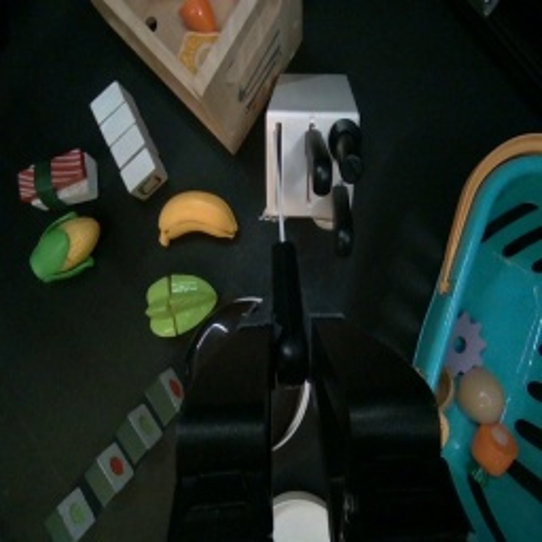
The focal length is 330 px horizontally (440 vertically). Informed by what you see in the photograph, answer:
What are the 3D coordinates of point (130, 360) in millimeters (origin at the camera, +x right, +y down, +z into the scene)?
(-171, 83, 398)

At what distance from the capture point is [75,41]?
0.41m

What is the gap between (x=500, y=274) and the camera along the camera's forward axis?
35.6 centimetres

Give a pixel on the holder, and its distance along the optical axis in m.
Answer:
[312,125], 0.250 m

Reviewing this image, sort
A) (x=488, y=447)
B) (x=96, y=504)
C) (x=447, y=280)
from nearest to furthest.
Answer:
1. (x=447, y=280)
2. (x=488, y=447)
3. (x=96, y=504)

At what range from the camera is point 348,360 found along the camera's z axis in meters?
0.09

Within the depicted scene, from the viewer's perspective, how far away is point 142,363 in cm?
39.6

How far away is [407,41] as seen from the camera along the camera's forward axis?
1.223ft

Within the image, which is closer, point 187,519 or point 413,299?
point 187,519

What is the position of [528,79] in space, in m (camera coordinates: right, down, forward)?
(0.273, -0.152, 0.352)

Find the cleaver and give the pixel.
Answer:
[276, 214]

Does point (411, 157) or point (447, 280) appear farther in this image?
point (411, 157)

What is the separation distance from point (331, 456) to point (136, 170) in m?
0.33

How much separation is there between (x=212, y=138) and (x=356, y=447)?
0.36 meters

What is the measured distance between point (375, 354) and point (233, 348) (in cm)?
4.0

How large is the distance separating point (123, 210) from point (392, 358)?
0.39m

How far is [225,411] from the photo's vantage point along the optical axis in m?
0.07

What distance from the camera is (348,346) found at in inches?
3.82

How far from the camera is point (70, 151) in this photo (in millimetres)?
376
